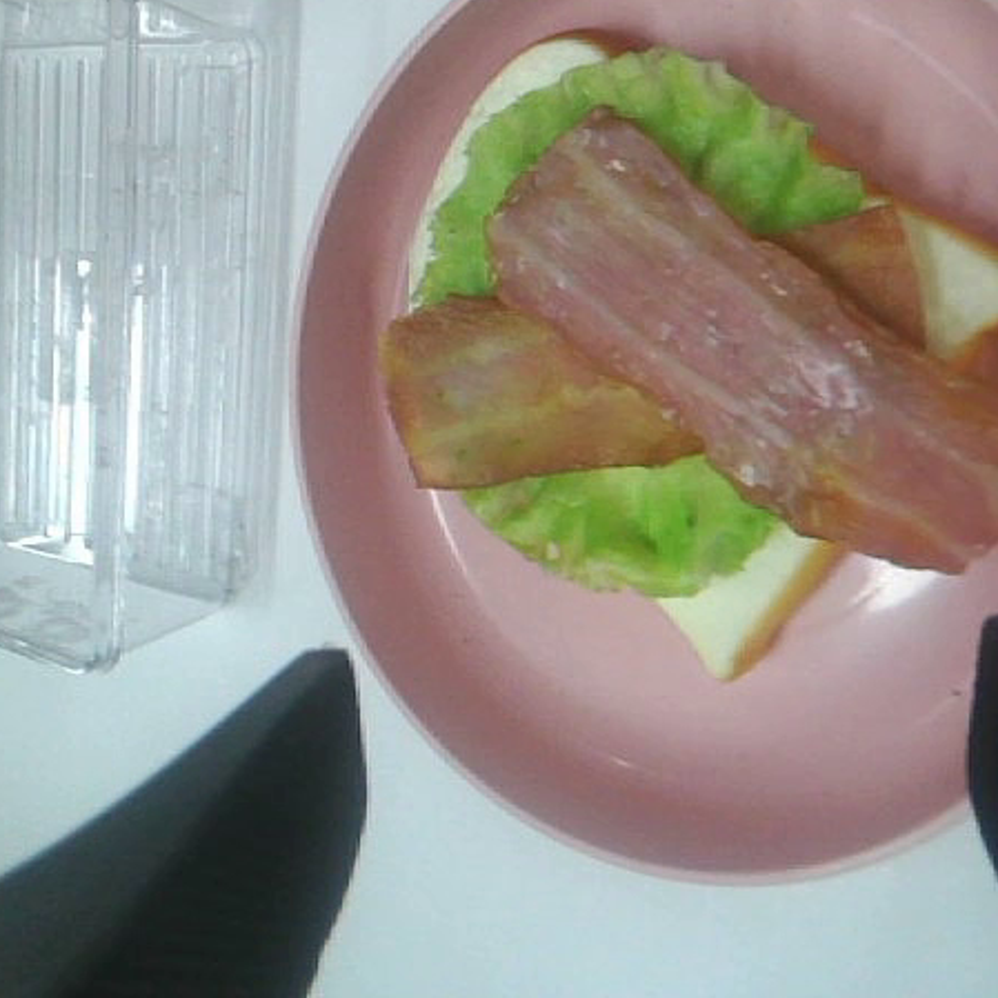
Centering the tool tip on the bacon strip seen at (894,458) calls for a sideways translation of 4.9 cm right.
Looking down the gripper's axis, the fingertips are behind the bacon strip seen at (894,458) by 9.2 cm.
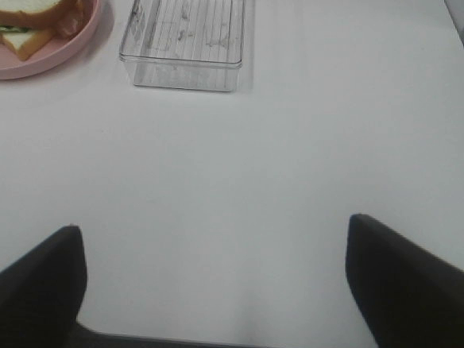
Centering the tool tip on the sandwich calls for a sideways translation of 20.5 cm left.
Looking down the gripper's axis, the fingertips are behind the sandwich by 37.8 cm.
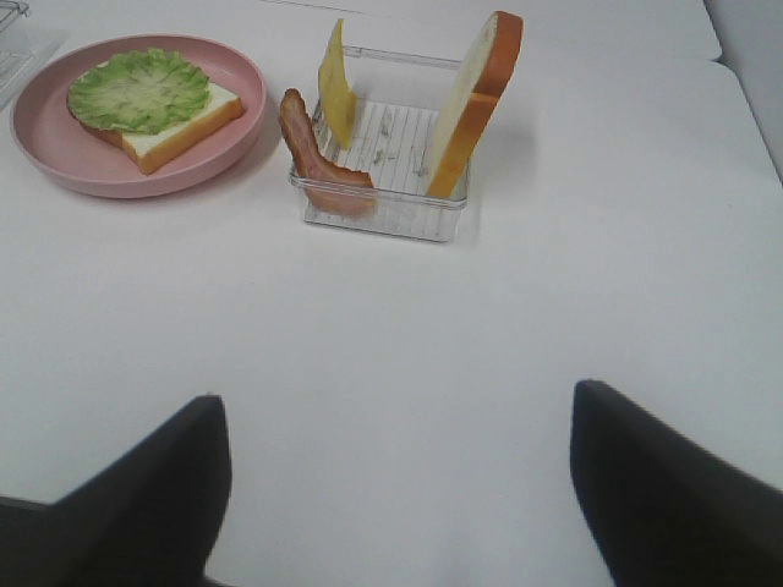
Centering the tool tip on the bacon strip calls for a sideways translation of 5.2 cm left.
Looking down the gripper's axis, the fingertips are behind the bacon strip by 35.1 cm.
